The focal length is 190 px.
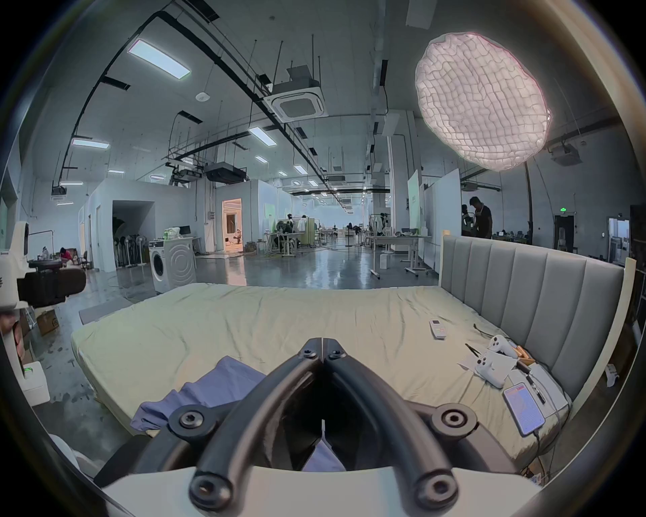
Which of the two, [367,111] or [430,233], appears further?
[367,111]

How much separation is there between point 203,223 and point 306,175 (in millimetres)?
4779

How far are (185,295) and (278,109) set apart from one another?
360.6cm

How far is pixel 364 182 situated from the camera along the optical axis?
7577 millimetres

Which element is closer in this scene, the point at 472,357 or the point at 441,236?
the point at 472,357

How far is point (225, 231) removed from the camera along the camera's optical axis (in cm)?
734.3

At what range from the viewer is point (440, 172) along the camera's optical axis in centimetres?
629.8

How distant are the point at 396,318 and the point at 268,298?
720 millimetres

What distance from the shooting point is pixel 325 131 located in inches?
262.31

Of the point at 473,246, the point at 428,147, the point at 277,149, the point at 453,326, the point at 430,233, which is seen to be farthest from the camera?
the point at 277,149

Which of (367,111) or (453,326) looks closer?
(453,326)

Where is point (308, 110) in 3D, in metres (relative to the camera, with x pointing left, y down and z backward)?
(0.284, -2.901, -2.999)

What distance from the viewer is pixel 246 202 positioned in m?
7.062

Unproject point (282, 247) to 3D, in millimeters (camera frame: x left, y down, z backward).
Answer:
(1440, -395, -6697)

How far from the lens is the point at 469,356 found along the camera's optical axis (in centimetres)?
44.8

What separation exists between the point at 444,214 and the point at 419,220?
870 mm

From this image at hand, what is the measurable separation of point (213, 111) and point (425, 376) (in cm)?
765.5

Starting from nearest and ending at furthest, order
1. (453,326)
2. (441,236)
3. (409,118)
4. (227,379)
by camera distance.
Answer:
(227,379), (453,326), (441,236), (409,118)

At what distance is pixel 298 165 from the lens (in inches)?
285.09

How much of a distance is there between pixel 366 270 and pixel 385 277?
2.196ft

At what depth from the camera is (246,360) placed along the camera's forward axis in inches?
20.42

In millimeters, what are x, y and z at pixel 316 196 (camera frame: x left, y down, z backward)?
(278, -2566, -7564)

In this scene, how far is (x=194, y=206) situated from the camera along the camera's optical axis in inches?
262.28
